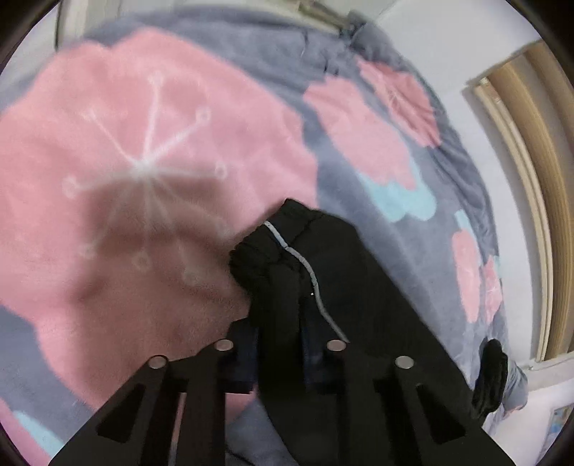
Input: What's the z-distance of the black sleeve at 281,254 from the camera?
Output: 12.0 centimeters, roughly.
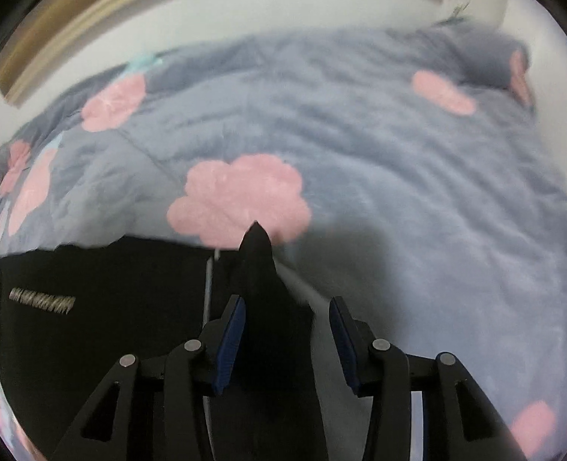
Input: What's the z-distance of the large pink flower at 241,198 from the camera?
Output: 22.3 centimeters, roughly.
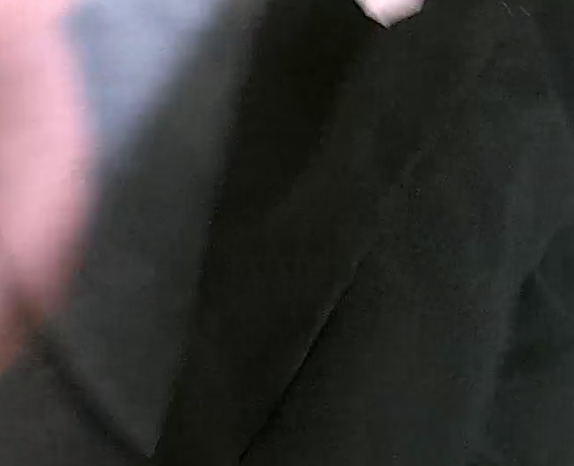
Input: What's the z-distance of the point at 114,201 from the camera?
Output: 12.3 centimeters, roughly.
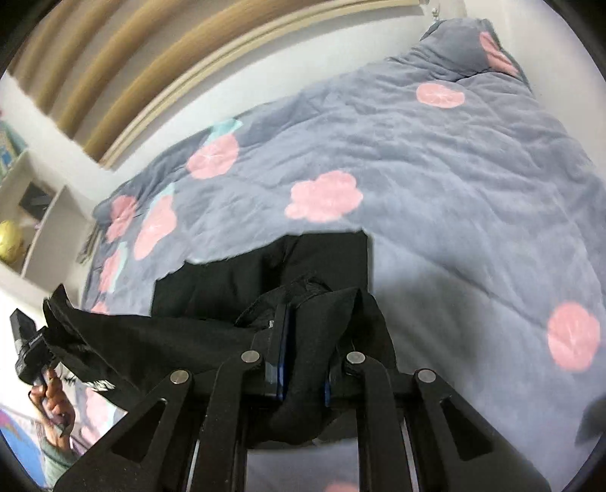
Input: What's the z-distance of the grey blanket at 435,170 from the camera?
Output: 34.5 centimeters, roughly.
